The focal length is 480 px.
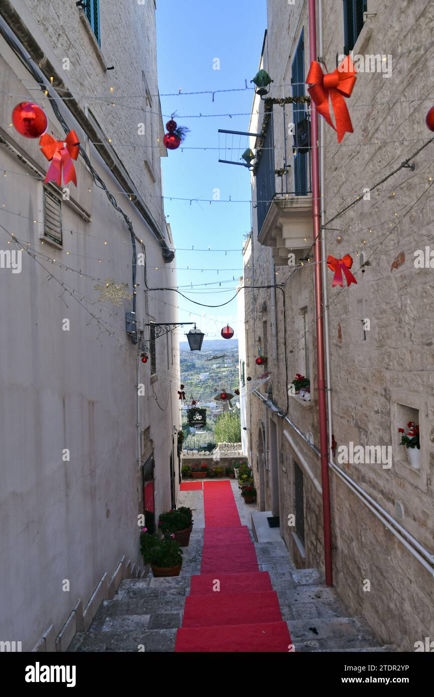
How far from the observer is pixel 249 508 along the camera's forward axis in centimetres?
1569

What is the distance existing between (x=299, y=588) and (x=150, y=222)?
8.29 meters

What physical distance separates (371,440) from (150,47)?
40.1 ft

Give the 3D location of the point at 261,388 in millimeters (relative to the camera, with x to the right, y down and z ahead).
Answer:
(1311, 1179, 13922)

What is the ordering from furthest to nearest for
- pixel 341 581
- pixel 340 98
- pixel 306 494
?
pixel 306 494 → pixel 341 581 → pixel 340 98

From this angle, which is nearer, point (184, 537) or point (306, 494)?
point (306, 494)

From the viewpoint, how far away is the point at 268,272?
454 inches

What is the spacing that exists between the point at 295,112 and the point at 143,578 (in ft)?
25.6

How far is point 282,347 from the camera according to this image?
10.2 metres

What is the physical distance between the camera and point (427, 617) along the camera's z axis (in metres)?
3.43

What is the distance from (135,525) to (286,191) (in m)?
6.58

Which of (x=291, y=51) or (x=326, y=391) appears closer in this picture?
(x=326, y=391)

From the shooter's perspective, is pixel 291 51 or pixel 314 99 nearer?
pixel 314 99

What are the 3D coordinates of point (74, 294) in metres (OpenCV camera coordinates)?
(-1.63, -0.61, 5.43)

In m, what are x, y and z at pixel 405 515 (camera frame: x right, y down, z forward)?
(1.54, 1.37, 3.90)

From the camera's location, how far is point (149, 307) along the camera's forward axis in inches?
431

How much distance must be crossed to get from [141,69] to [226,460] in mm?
15112

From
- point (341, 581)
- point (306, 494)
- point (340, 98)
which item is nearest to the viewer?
point (340, 98)

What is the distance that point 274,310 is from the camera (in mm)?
10734

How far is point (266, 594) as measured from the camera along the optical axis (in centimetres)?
586

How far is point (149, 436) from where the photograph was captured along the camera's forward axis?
10359mm

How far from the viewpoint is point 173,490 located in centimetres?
1514
